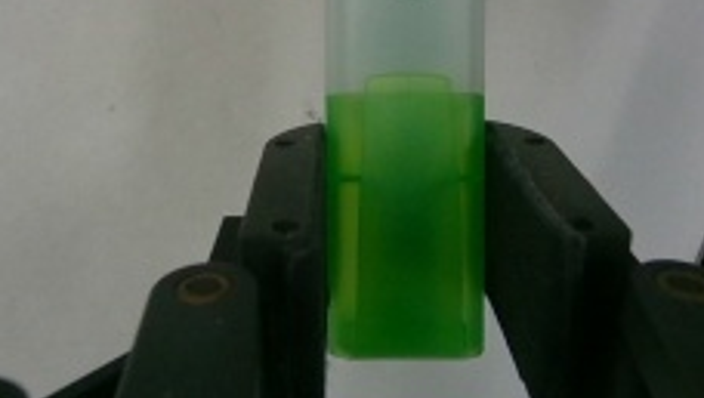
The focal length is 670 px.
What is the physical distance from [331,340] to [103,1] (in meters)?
0.099

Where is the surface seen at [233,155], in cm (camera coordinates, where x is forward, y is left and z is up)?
(15.3, 2.7, 1.0)

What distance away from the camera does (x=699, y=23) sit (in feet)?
0.553

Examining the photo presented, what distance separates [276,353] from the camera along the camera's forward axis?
0.073 metres

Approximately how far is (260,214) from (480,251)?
0.098 feet

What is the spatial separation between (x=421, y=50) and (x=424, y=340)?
3.7 cm

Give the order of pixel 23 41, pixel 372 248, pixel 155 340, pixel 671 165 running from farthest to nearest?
pixel 671 165
pixel 23 41
pixel 372 248
pixel 155 340

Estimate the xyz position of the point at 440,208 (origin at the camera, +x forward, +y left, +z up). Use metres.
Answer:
(0.086, -0.011, -0.001)

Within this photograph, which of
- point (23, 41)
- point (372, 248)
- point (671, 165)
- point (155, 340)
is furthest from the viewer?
point (671, 165)

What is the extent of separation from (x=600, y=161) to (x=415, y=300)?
0.098m

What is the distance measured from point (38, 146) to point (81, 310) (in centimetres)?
3.7

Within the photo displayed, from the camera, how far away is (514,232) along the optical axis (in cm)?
8.3

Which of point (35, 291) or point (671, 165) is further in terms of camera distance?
point (671, 165)

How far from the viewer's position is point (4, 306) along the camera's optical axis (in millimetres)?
147

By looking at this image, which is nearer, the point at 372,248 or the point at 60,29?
the point at 372,248

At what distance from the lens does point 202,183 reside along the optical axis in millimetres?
152

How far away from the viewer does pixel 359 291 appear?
0.289 ft

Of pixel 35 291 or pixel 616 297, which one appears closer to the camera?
pixel 616 297

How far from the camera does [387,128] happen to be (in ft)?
0.276

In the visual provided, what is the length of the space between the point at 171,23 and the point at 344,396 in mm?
95

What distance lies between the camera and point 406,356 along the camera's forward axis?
8.9cm

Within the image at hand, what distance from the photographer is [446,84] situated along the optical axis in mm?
84

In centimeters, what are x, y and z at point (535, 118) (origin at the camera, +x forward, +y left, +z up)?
(16.3, -4.5, 2.0)
